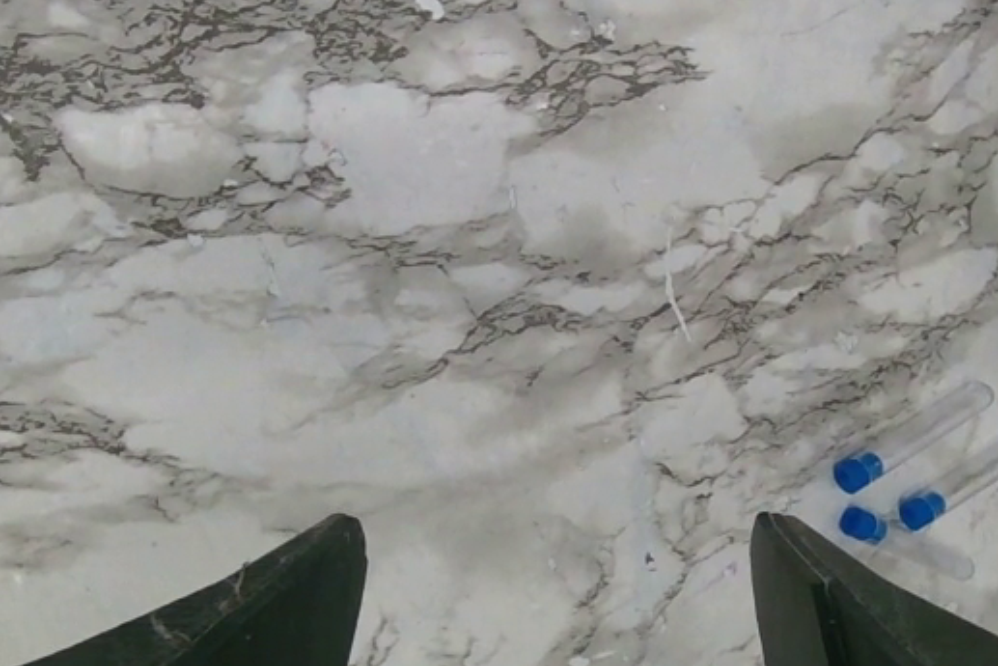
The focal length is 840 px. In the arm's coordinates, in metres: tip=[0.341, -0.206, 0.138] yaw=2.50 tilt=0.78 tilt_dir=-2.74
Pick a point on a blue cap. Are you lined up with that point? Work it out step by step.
Blue cap: pixel (921, 508)
Where the gripper would land if lowered vertically: (397, 410)
Error right in the picture ≈ 0.220 m
Error up in the picture ≈ -0.062 m
Picture right, in the arm's axes = (cos(yaw), sin(yaw)) = (cos(2.50), sin(2.50)) = (-0.801, 0.598)
Picture up, in the arm's axes = (-sin(yaw), cos(yaw)) = (-0.598, -0.801)
Move = error right · picture right + error up · picture up = 0.220 · (-0.801, 0.598) + (-0.062) · (-0.598, -0.801) = (-0.139, 0.181) m
New position = tip + move = (0.341, -0.206) + (-0.139, 0.181) = (0.202, -0.025) m
Distance to move = √((-0.139)² + 0.181²) = 0.228 m
Lined up (within 0.02 m)? 0.228 ≥ 0.02, so no
